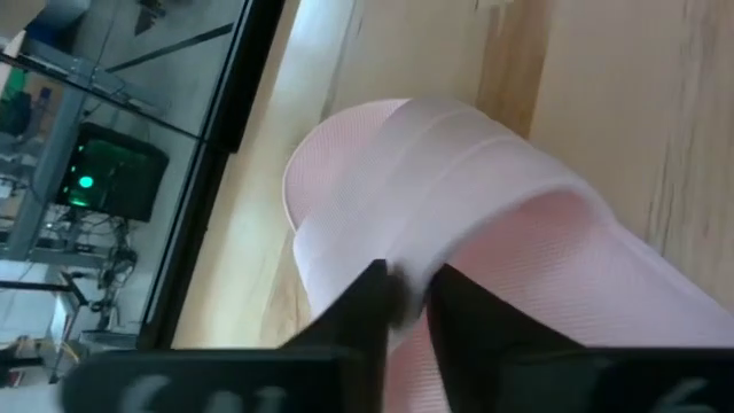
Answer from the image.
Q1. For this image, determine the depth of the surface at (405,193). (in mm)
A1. 116 millimetres

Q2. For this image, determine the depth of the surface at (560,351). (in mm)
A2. 56 millimetres

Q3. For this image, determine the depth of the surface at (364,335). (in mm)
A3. 63 millimetres

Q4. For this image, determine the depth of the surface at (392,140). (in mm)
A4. 133 millimetres

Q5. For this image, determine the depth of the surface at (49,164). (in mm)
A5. 2045 millimetres

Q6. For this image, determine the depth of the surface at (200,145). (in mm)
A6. 284 millimetres

